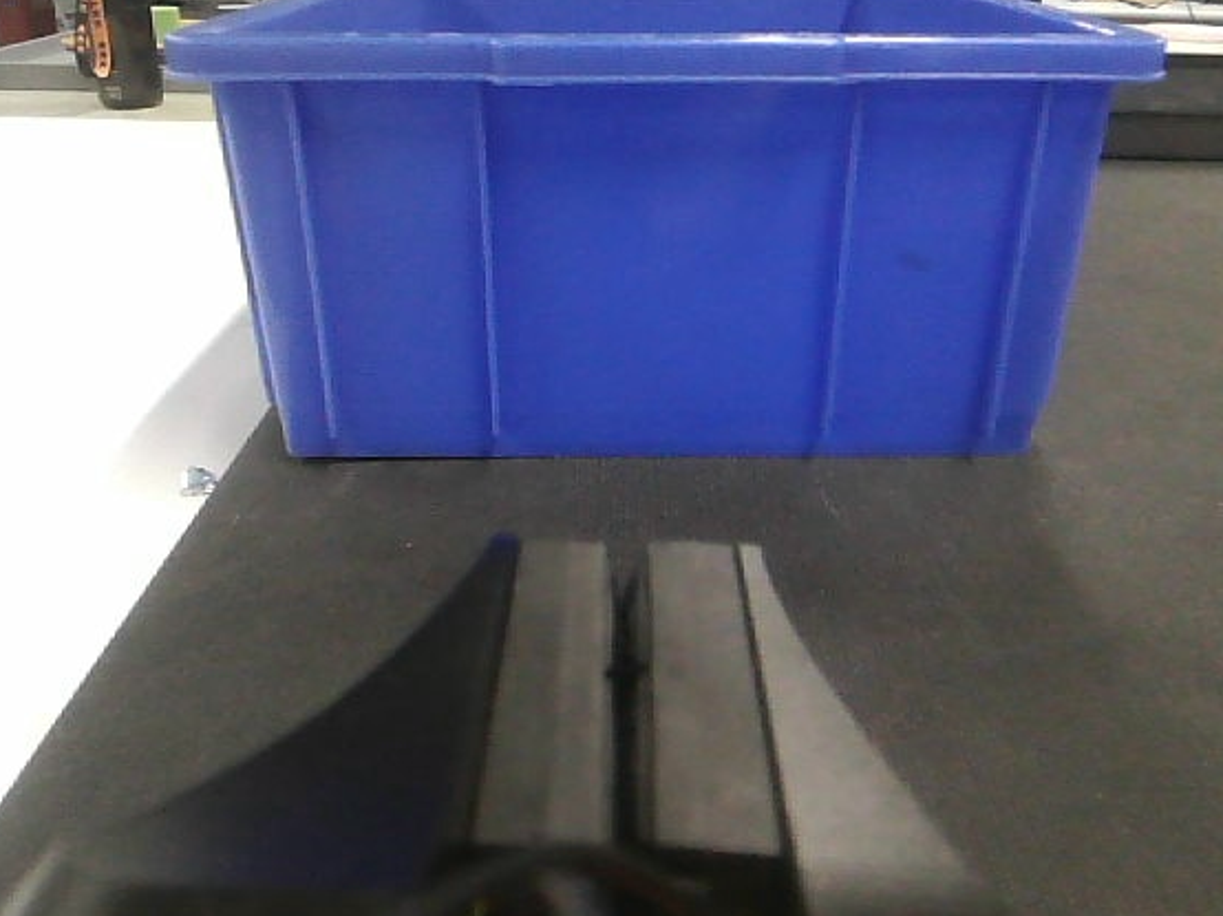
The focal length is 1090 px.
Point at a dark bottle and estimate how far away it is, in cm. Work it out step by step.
Position in the image: (113, 1)
Opposite edges: (73, 14), (151, 2)
Size in the image = √((151 − 73)² + (14 − 2)²) = 79 px
True size ≈ 8.9 cm
Distance from the camera = focal length × true size ÷ size in the image = 1090 × 8.9 ÷ 79 = 122.8 cm
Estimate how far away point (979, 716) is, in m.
0.314
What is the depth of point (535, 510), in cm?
41.6
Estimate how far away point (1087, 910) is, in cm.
25.3
